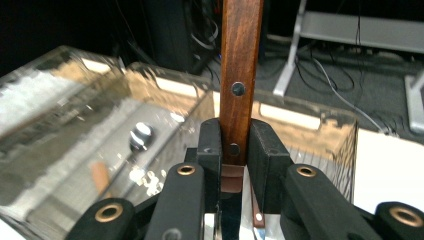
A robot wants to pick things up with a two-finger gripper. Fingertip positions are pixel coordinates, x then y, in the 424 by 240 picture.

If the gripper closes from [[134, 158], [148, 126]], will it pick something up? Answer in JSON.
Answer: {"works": false, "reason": "blocked"}

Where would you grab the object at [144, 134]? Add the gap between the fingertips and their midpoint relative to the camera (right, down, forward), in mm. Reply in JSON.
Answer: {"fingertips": [[128, 138], [157, 144]], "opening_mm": 51, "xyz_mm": [-108, 34, 339]}

